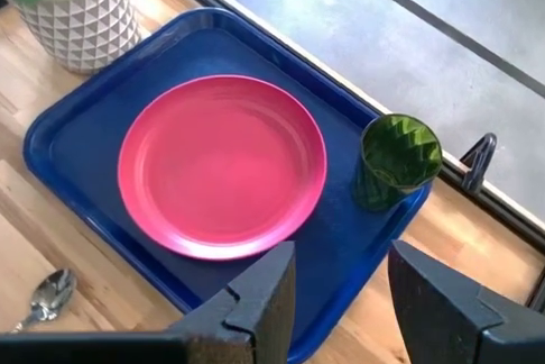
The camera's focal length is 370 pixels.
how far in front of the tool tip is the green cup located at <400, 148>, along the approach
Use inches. 13.2 inches ahead.
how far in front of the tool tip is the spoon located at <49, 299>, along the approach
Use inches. 9.5 inches ahead.
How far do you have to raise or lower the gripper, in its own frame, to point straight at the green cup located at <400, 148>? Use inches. Move 1.9 inches down.
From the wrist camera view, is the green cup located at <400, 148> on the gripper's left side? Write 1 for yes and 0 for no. 0
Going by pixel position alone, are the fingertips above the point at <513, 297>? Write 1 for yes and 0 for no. 1.
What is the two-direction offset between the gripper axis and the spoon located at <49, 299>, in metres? The gripper should go 0.305 metres left and 0.197 metres down.
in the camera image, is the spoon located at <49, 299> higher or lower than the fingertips The spoon located at <49, 299> is lower in the camera image.
